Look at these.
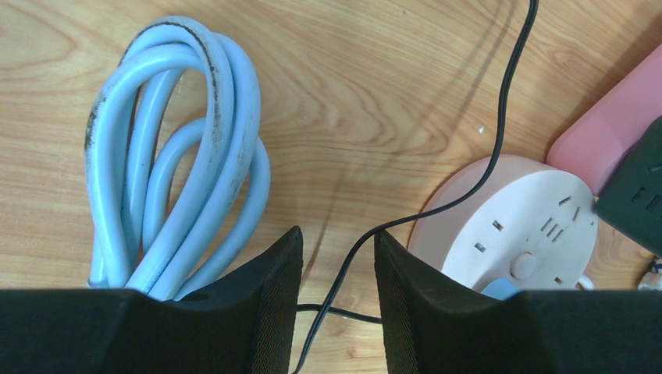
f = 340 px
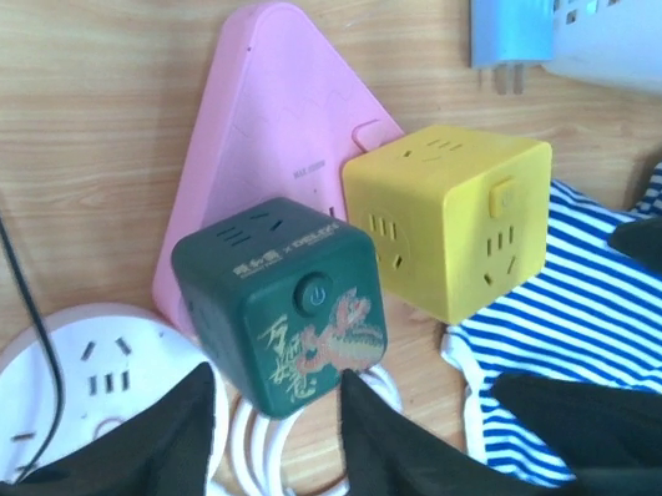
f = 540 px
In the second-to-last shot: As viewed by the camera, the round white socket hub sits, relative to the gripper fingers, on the right.
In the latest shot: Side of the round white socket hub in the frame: left.
